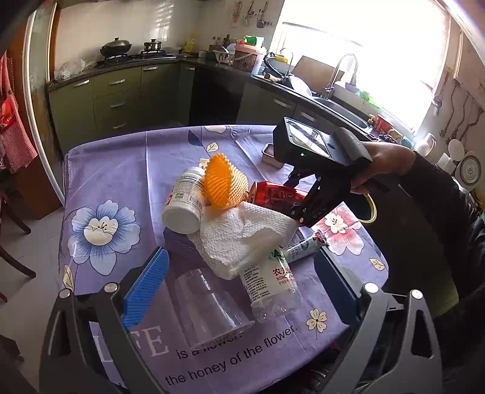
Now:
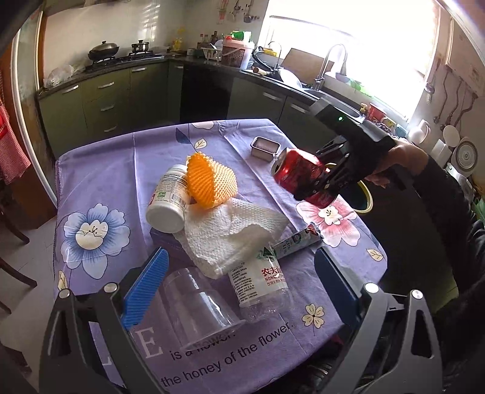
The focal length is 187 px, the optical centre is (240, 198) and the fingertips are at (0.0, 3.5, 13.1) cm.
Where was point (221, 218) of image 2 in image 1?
[234, 221]
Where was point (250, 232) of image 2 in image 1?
[262, 235]
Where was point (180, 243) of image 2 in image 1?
[194, 244]
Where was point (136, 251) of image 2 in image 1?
[146, 250]
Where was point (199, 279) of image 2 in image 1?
[211, 280]
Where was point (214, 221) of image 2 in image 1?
[228, 224]
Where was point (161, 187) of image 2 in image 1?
[179, 188]
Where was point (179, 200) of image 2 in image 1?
[196, 202]
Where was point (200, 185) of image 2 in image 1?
[217, 188]
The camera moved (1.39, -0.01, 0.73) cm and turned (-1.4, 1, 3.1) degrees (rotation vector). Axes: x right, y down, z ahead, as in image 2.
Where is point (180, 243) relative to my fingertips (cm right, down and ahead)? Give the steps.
Same point in image 1: (194, 244)
Lens distortion: too large to triangulate
Estimated depth ≈ 20.0 cm
Right of the camera ≈ -6.8 cm
Down from the camera ≈ 5.0 cm
Offset = (right, down, depth) − fingertips = (-6.8, 5.0, 20.0) − (0.0, 3.5, 13.1) = (-6.8, 1.5, 6.9) cm
Between the fingers? no
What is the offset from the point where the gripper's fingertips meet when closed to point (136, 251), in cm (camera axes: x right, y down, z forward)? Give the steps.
Same point in image 1: (146, 250)
Lens distortion: too large to triangulate
Estimated depth ≈ 23.5 cm
Right of the camera ≈ -15.2 cm
Down from the camera ≈ 7.7 cm
Offset = (right, down, depth) − fingertips = (-15.2, 7.7, 23.5) − (0.0, 3.5, 13.1) = (-15.2, 4.2, 10.4) cm
Between the fingers? no
